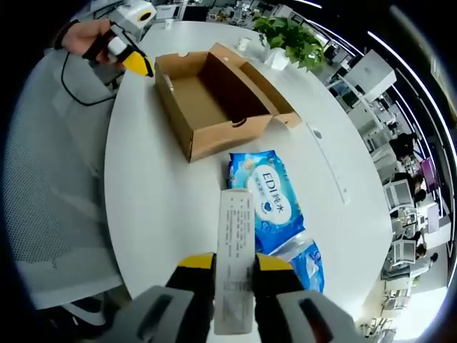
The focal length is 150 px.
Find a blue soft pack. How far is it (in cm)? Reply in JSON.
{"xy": [259, 173], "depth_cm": 26.3}
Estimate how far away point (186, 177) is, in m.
0.252
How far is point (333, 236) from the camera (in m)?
0.315
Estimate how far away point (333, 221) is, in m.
0.331
